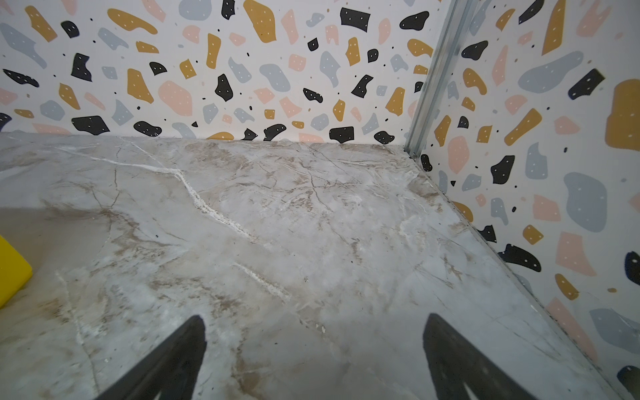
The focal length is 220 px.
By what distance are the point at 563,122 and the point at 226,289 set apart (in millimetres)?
411

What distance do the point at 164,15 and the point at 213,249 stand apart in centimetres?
37.1

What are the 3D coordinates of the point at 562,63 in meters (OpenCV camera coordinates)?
(0.292, -0.148, 0.264)

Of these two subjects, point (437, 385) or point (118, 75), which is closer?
point (437, 385)

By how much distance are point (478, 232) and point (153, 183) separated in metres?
0.506

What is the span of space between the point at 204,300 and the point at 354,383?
0.138 m

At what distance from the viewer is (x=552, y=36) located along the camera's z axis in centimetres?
27.5

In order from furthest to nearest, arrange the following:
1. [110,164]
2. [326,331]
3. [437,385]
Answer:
1. [110,164]
2. [326,331]
3. [437,385]

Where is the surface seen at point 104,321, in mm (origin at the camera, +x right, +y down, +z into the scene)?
(-169, 93, 179)

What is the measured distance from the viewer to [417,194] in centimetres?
35.3

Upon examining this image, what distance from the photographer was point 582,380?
0.177 metres

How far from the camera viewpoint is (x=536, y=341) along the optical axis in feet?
0.647

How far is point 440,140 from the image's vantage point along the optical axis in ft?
1.503

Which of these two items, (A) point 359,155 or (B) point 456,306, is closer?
(B) point 456,306

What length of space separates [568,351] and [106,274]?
1.372 ft

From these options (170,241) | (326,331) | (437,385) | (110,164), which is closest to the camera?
(437,385)

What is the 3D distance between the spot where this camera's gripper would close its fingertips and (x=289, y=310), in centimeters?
11.5

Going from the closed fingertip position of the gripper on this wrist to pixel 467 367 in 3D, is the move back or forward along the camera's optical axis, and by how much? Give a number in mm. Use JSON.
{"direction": "back", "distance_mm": 27}

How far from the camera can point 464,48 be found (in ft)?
1.310

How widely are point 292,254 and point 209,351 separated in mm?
106

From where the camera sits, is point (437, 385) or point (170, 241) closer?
point (437, 385)

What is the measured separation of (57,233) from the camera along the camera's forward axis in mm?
240

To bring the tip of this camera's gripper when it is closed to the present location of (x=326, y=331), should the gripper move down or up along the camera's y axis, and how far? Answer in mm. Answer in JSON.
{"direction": "down", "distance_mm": 55}

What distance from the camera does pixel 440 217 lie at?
0.316 meters

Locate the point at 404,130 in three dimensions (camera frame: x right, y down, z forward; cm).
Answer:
(20.3, -14.2, 51.4)

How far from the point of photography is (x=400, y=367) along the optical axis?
0.567 ft

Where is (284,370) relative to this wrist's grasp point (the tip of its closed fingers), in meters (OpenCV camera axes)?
(-0.022, 0.069, 0.071)
